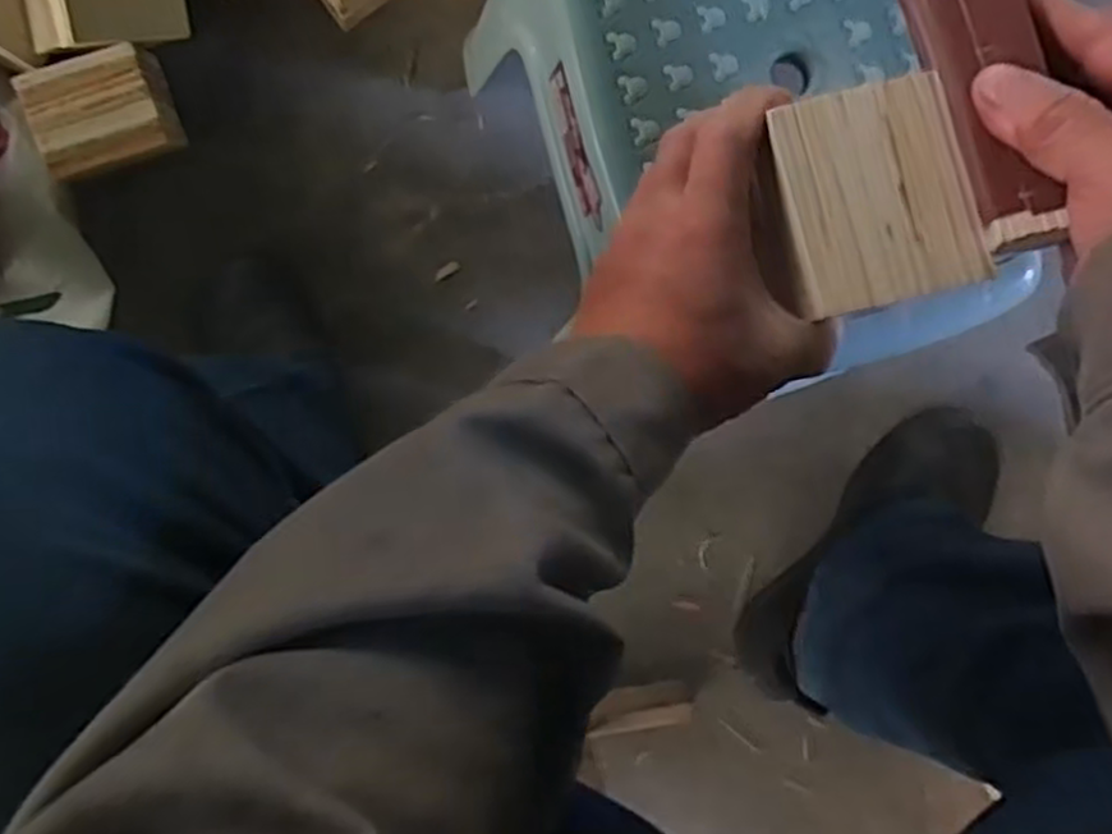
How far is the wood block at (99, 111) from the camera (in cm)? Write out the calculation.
Edges: (31, 136), (170, 90)
True size ≈ 11.6 cm
Size in the image = √((170 − 31)² + (136 − 90)²) = 146 px
Focal length ≈ 910 px
Distance = focal length × true size ÷ size in the image = 910 × 11.6 ÷ 146 = 72.3 cm
